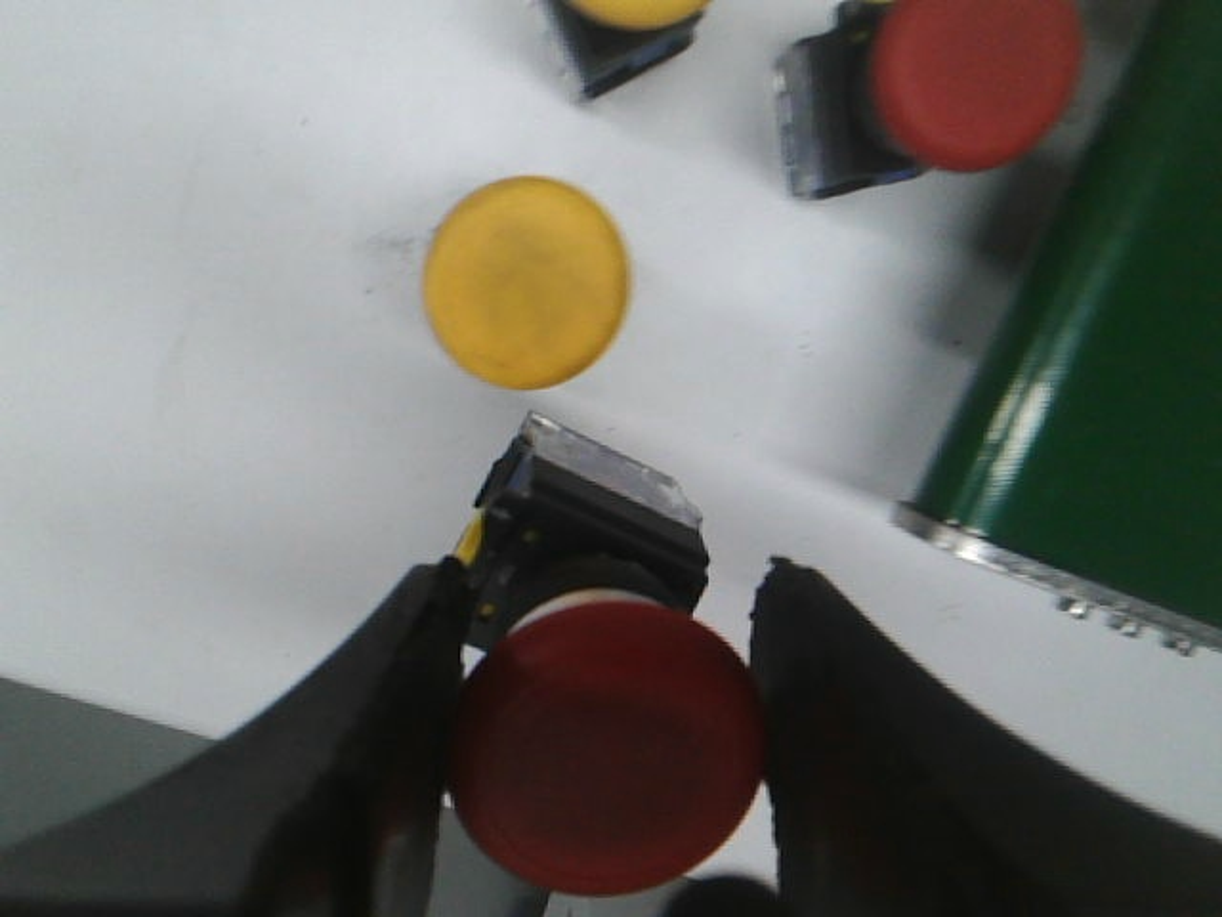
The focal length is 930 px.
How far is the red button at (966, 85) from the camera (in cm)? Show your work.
Physical size ≈ 3.7 cm
Edges: (871, 85), (1074, 85)
Size in the image = 1074 - 871 = 203 px
Depth = focal length × physical size / size in the image = 930 × 3.7 / 203 = 17.0 cm
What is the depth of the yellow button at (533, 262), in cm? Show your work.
Physical size ≈ 3.8 cm
Edges: (493, 383), (560, 181)
Size in the image = √((560 - 493)² + (383 - 181)²) = 213 px
Depth = focal length × physical size / size in the image = 930 × 3.8 / 213 = 16.6 cm
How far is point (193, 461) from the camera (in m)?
0.240
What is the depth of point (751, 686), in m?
0.117
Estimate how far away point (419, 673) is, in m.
0.100
